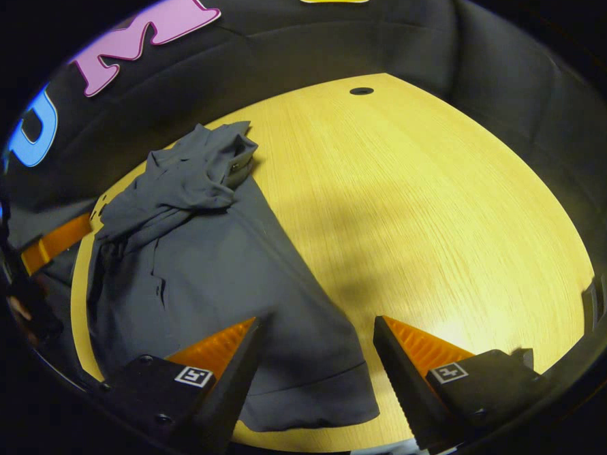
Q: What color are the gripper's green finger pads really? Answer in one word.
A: Orange
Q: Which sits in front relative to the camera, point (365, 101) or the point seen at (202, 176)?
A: The point seen at (202, 176).
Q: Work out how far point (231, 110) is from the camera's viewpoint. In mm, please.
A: Around 480 millimeters.
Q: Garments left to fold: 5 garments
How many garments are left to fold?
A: There are 5 garments left to fold.
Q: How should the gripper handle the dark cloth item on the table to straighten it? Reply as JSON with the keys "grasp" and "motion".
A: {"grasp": "pinch a loose fold in the bunched part", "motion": "lift it gently and pull it away from the flat part, then lay it down"}
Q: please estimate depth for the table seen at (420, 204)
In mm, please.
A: Around 205 millimeters.
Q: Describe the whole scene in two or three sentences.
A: A dark grey garment lies on a light wooden tabletop, with its upper part bunched up and its lower part spread fairly flat. Two gripper fingers with orange pads and small black-and-white markers reach in from the bottom of the view. Behind the table is a dark covering with large colored letters on it.
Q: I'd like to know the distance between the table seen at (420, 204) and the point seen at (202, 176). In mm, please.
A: Around 267 millimeters.
